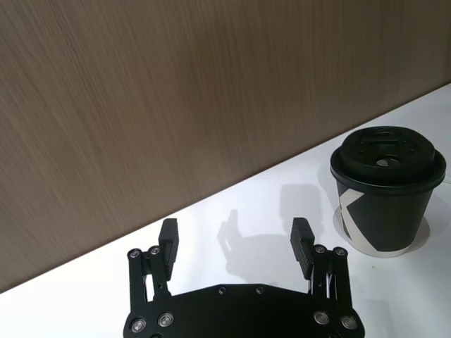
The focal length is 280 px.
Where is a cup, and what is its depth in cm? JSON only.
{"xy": [387, 169], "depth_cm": 21.1}
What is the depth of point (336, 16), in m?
0.41
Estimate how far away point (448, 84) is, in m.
0.59
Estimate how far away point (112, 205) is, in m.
0.37
